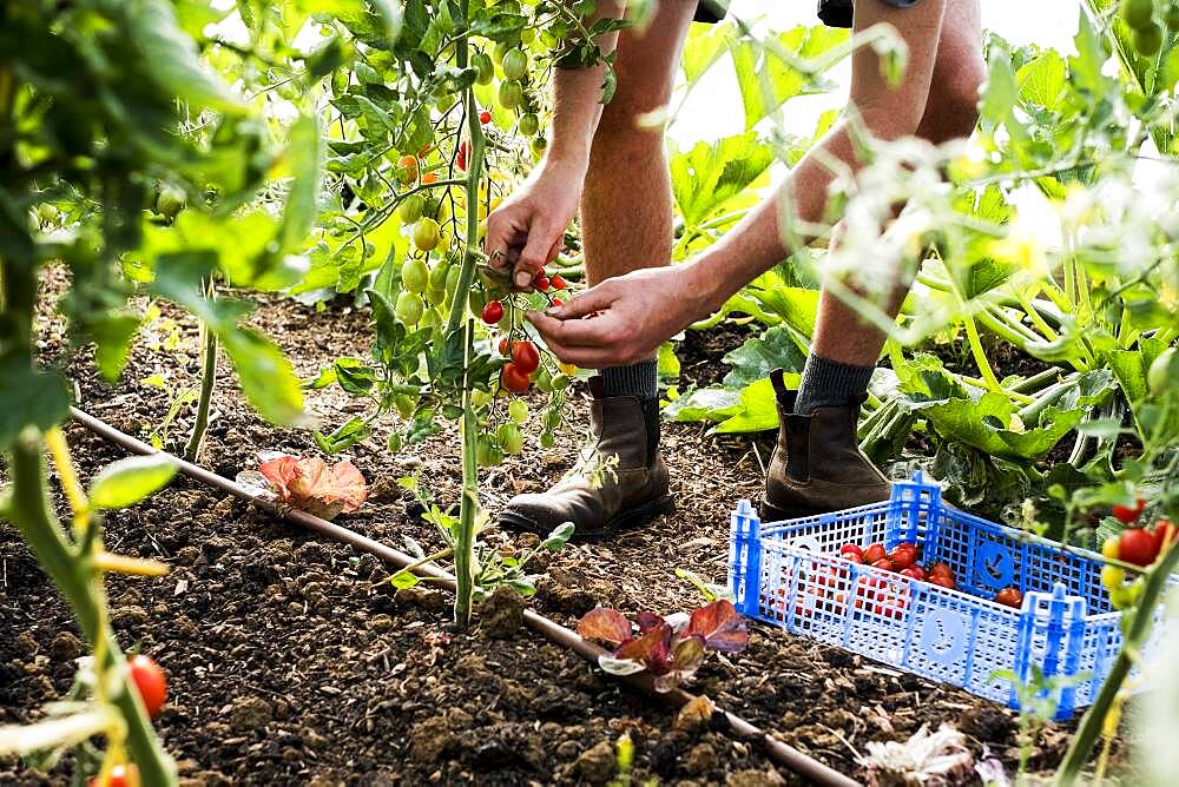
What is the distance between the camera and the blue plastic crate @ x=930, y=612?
194 cm

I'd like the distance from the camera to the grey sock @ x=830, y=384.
237 cm

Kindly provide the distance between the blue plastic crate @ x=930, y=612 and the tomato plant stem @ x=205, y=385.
98 cm

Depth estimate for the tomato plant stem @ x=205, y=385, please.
232 cm

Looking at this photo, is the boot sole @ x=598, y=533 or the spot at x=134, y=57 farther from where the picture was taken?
the boot sole @ x=598, y=533

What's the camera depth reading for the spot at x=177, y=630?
196 cm

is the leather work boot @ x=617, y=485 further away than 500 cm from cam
nope

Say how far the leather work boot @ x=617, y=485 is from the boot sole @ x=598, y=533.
7 cm

